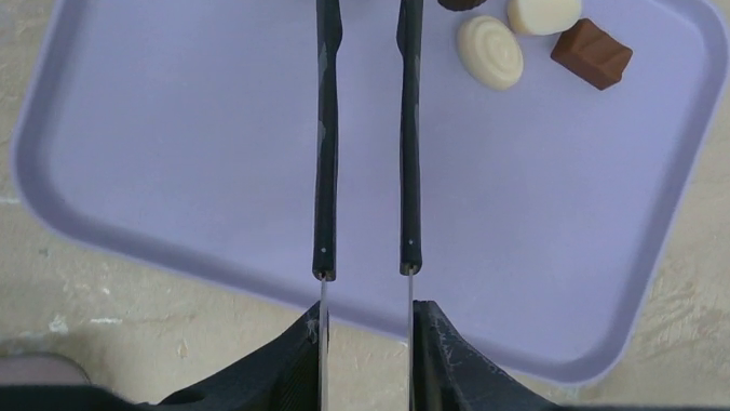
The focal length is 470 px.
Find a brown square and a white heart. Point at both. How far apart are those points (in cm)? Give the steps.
Brown square: pixel (591, 54), depth ≈ 23.0 cm
White heart: pixel (543, 1), depth ≈ 21.8 cm
Offset across the image ≈ 3.4 cm
Depth offset = 23.0 - 21.8 = 1.2 cm
Distance = sqrt(offset across the image^2 + depth offset^2) = sqrt(3.4^2 + 1.2^2) = 3.6 cm
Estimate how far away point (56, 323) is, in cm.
20.6
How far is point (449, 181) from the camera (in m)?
0.24
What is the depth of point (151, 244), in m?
0.21
